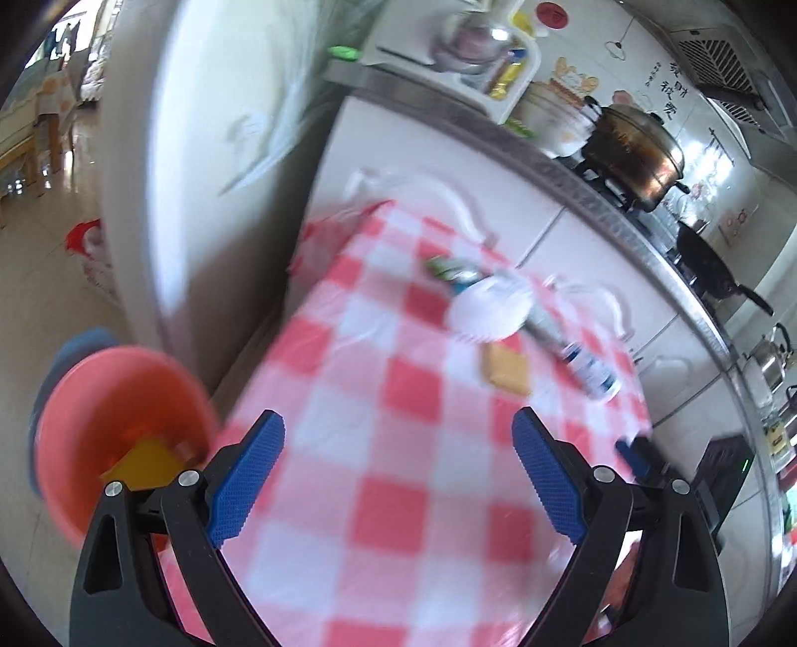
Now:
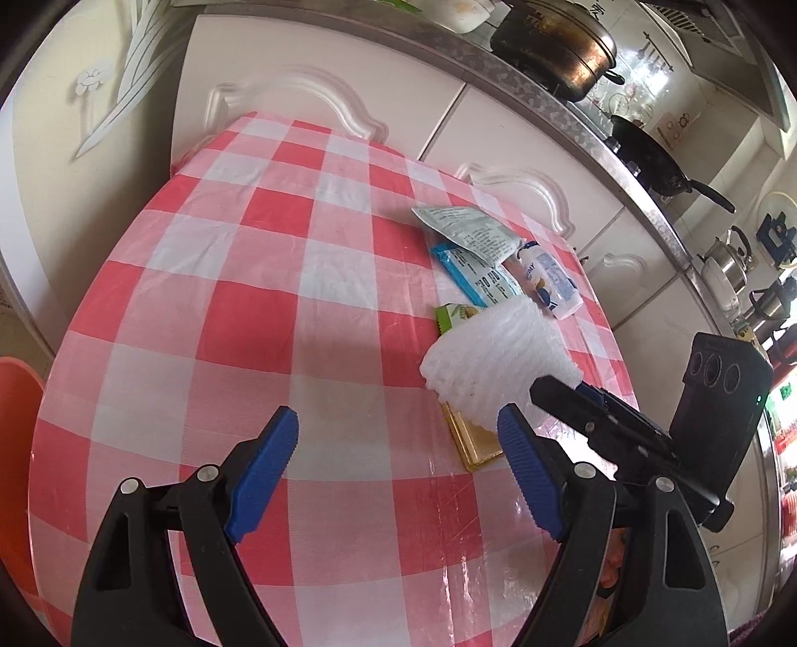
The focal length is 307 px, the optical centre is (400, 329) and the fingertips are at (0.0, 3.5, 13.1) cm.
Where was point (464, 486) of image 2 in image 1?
[503, 517]
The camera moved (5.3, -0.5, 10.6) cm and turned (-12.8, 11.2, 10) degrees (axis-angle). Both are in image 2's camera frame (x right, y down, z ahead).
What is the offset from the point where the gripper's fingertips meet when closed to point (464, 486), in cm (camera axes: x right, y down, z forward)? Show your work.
Match in image 1: (503, 517)
Lens distortion: too large to triangulate
Estimated depth: about 16.8 cm
Right of the camera: about 3.9 cm
Down from the camera: about 9.7 cm
From the fingertips = (right, down, depth) - fingertips = (3.9, 9.7, 16.8) - (0.0, 3.5, 13.1) = (3.9, 6.2, 3.7) cm
Between the fingers? no
